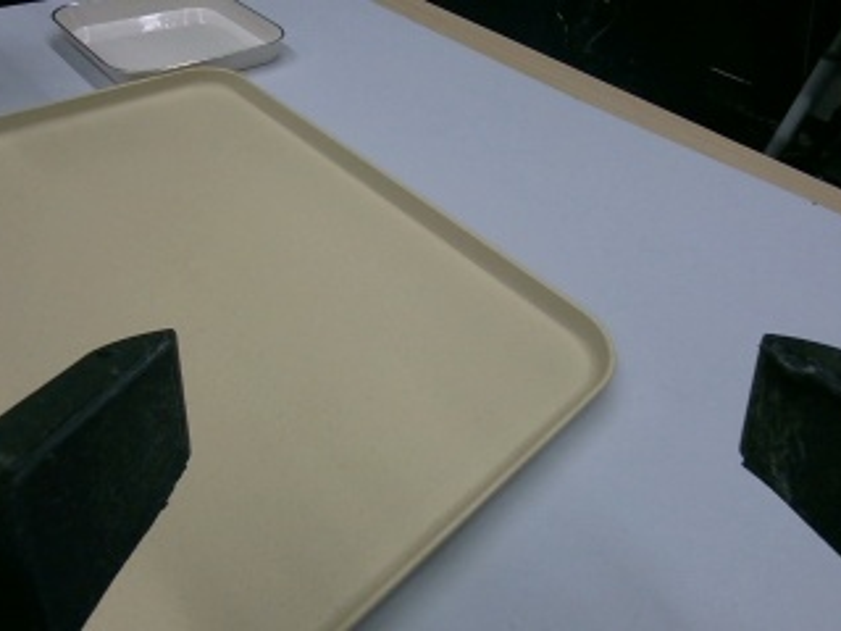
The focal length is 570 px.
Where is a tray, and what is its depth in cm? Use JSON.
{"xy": [185, 290], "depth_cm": 28.7}
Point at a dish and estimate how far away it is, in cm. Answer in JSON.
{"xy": [166, 35], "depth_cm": 50.9}
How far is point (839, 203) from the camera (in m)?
0.406
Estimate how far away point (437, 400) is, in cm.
25.4
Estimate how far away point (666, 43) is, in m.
1.612
